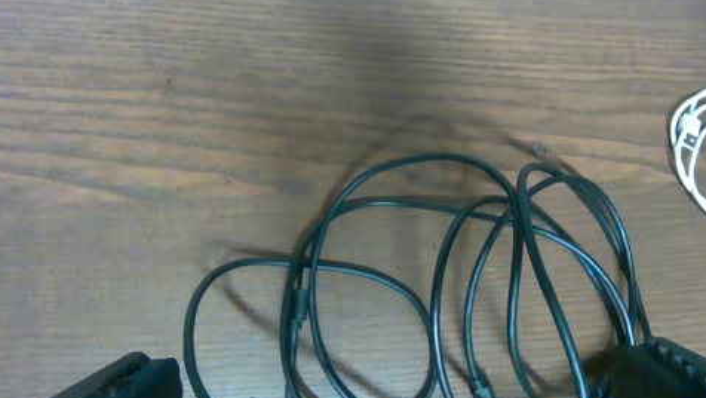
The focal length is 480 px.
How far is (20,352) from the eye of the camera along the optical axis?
0.873 ft

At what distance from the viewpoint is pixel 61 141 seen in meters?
0.294

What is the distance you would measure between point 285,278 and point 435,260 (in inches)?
3.58

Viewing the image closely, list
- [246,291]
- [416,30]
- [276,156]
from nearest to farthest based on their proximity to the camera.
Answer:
[246,291], [276,156], [416,30]

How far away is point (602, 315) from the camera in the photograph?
0.960 ft

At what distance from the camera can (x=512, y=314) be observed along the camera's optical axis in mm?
285

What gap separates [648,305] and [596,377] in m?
0.060

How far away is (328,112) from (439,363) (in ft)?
0.548

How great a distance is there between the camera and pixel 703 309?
298 mm

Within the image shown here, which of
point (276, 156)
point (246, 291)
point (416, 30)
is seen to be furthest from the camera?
point (416, 30)

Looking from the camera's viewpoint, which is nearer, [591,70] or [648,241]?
[648,241]

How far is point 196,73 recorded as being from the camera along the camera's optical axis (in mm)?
310

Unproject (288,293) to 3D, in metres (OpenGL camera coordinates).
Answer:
(-0.036, -0.054, -0.281)

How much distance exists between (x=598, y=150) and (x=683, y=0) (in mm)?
156

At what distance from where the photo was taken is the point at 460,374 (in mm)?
279

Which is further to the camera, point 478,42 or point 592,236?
point 478,42

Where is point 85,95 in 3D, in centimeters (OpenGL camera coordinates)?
(-16.0, 6.2, -30.2)

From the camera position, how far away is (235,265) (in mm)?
282

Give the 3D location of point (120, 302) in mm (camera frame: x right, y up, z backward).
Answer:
(-127, -57, -275)

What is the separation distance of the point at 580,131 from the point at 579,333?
5.35 inches

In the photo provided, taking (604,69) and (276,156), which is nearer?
(276,156)

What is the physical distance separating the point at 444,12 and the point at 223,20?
0.150 meters

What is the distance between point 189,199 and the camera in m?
0.291
